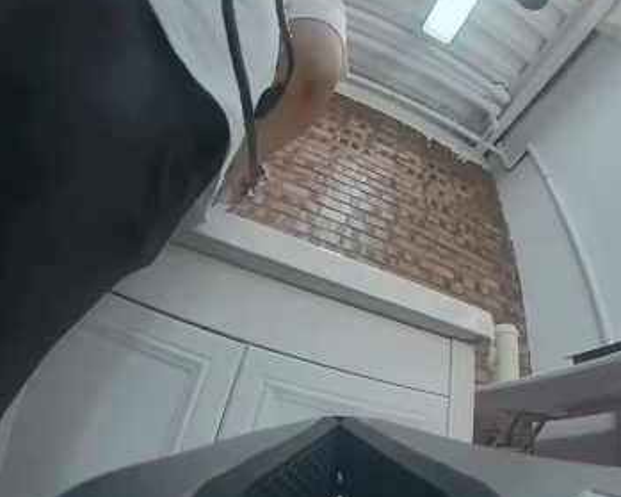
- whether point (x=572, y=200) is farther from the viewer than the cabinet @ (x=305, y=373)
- Yes
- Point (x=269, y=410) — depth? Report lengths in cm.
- Somewhere near 26.4 cm.
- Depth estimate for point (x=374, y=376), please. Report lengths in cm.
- It's 30.9 cm away.
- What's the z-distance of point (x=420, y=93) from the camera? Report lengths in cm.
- The depth is 186.1 cm.
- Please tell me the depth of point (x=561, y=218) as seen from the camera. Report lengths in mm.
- The depth is 1114 mm.
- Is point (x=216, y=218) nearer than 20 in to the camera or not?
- Yes
